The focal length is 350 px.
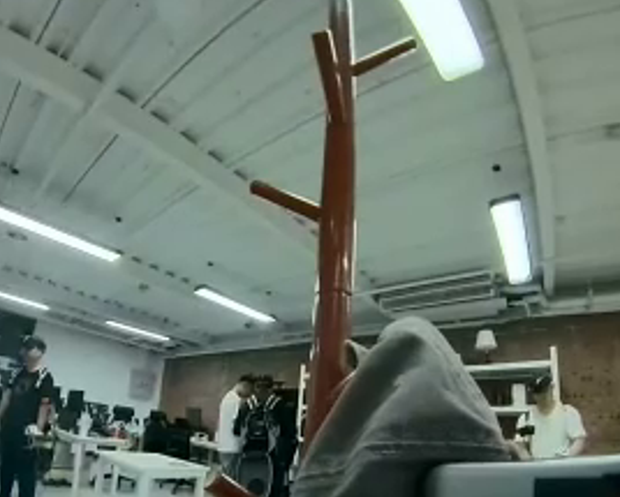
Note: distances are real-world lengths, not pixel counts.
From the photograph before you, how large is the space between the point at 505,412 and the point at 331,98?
345.1 cm

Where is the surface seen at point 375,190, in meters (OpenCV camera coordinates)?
(0.470, -0.419, 2.586)

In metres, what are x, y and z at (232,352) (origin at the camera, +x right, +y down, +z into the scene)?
(-1.045, 1.386, 4.487)

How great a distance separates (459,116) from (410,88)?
0.334 m

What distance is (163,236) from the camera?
126.88 inches

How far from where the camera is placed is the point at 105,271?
3675mm

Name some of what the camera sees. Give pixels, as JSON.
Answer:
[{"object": "cap", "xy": [396, 435]}]

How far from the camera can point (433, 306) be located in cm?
361.3

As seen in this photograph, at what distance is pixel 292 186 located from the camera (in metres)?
2.599

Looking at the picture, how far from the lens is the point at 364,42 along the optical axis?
5.371ft

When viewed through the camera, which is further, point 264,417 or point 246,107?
point 264,417

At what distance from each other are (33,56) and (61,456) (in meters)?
4.322

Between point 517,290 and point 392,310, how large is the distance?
1.317 m

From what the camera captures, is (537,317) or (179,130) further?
(537,317)

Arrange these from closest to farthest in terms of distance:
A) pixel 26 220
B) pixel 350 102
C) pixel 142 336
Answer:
pixel 350 102 < pixel 26 220 < pixel 142 336

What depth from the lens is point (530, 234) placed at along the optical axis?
9.001ft

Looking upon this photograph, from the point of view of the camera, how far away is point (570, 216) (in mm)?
2519

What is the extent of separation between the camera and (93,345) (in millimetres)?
3952
